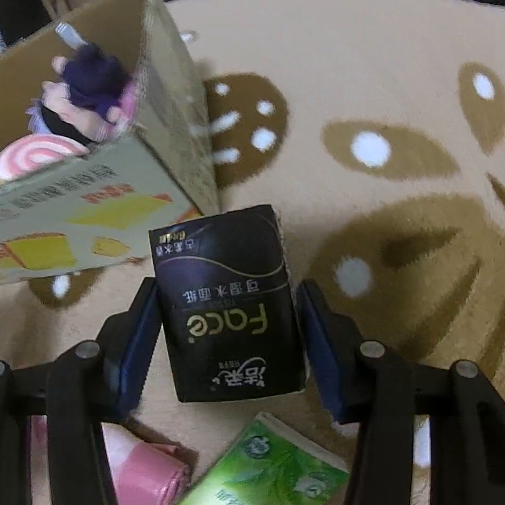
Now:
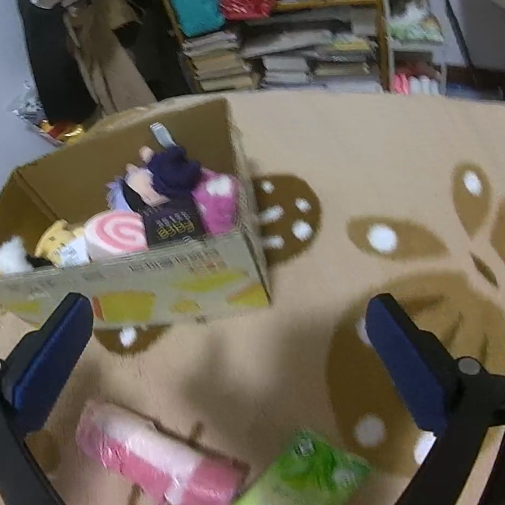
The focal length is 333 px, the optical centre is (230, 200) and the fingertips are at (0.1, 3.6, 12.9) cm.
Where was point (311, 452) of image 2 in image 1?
[266, 454]
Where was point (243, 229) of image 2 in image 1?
[138, 134]
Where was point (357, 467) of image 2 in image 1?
[329, 473]
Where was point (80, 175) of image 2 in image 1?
[3, 102]
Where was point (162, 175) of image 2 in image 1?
[76, 83]
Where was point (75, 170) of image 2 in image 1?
out of view
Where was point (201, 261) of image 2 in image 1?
[97, 186]
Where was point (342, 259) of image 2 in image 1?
[316, 176]
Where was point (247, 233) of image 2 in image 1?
[147, 139]
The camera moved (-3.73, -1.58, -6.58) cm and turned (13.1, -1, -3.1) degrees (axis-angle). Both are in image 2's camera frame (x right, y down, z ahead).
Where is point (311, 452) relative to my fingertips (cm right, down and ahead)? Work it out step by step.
Same point in image 1: (266, 454)
Lens distortion: too large to triangulate
Depth by eye ~ 15.3 cm
Right of the camera ~ 4.9 cm
Down from the camera ~ 15.2 cm
Offset = (right, down, depth) - fingertips = (4.9, 15.2, 15.3) - (0.1, 3.6, 12.9) = (4.8, 11.6, 2.4) cm
Between the fingers? no
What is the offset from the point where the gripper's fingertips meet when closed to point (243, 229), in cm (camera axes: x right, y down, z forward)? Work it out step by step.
Same point in image 1: (138, 134)
Lens distortion: small
Corrected for the turn = (138, 134) rotated by (-13.1, 1, 3.1) degrees = (148, 206)
Shift in x = 148 - 243 = -95 px
Pixels from centre = 148 - 230 = -82 px
Depth = (focal length * move right - pixels from centre * move ahead) / shift = (333 * (-3.73) - (-82) * (-6.58)) / (-95) = (-1242.09 - 539.56) / (-95) = -1781.65 / (-95) = 18.8 cm
Right of the camera = (x - centre x) * depth / focal length = (243 - 230) * 18.8 / 333 = 0.7 cm
Down from the camera = (y - centre y) * depth / focal length = (229 - 200) * 18.8 / 333 = 1.6 cm
Offset = (right, down, depth) - fingertips = (0.7, 1.6, 18.8) - (0.1, 3.6, 12.9) = (0.6, -2.0, 5.9) cm
Between the fingers? no
